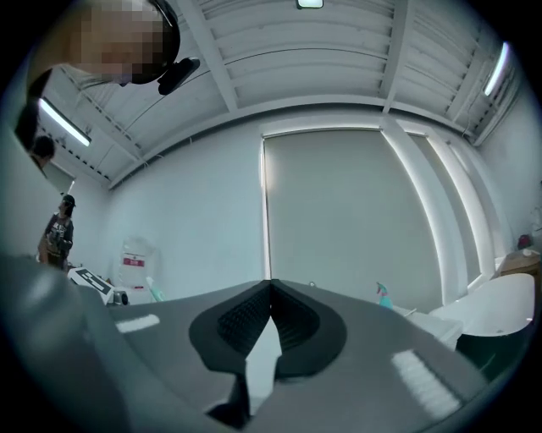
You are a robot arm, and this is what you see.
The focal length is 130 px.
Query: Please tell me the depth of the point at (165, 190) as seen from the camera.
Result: Around 121.9 cm.
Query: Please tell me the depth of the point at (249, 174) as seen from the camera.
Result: Around 102.0 cm.
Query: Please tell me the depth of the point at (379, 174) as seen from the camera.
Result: Around 98.2 cm.
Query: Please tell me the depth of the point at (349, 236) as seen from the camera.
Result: Around 85.5 cm.
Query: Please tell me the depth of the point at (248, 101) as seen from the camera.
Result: Around 122.4 cm.
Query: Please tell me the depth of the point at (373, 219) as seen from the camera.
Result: Around 86.1 cm.
